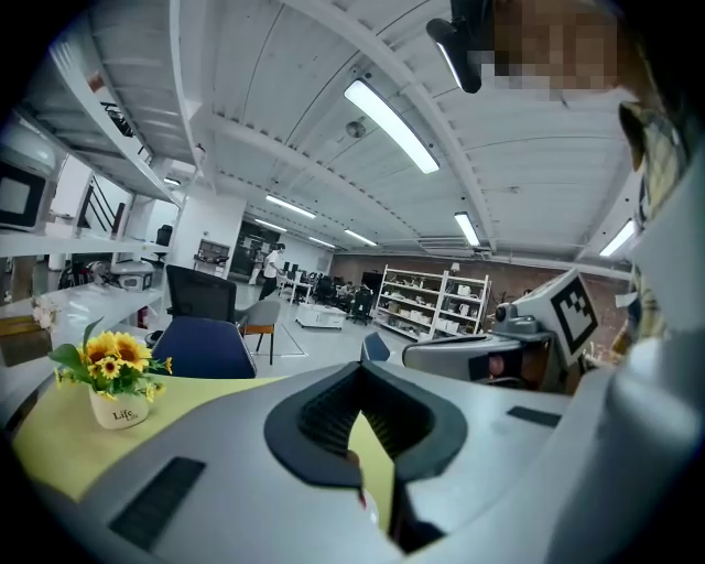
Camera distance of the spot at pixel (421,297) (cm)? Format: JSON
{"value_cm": 436.3}
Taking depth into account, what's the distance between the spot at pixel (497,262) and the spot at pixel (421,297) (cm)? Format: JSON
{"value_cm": 217.4}
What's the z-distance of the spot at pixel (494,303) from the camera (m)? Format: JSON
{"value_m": 3.202}
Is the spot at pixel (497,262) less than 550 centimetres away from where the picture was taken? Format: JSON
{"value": true}
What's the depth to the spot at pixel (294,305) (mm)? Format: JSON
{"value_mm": 4832}
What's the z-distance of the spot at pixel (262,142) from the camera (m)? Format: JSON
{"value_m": 1.810}
